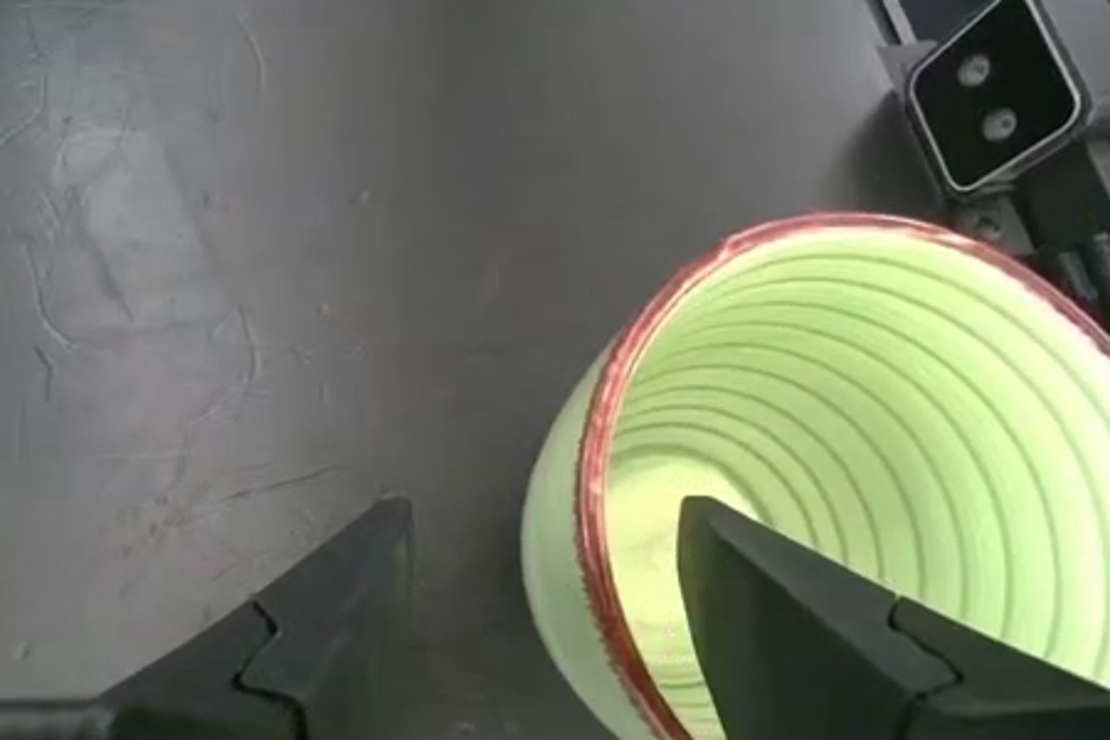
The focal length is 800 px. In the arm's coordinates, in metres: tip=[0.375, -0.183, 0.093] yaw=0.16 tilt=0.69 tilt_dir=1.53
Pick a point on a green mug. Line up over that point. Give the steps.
Green mug: at (857, 381)
Spot straight below the gripper: (551, 540)
Error right in the image ≈ 0.066 m
Error up in the image ≈ 0.035 m
Image right, in the arm's axes = (cos(yaw), sin(yaw)) = (cos(0.16), sin(0.16)) = (0.987, 0.159)
Image up, in the arm's axes = (-sin(yaw), cos(yaw)) = (-0.159, 0.987)
Move = error right * image right + error up * image up = 0.066 * (0.987, 0.159) + 0.035 * (-0.159, 0.987) = (0.060, 0.045) m
Target = tip + move = (0.375, -0.183) + (0.060, 0.045) = (0.435, -0.138) m
Distance to move = sqrt(0.060^2 + 0.045^2) = 0.075 m
Lined up already (within 0.02 m)? 0.075 >= 0.02, so no
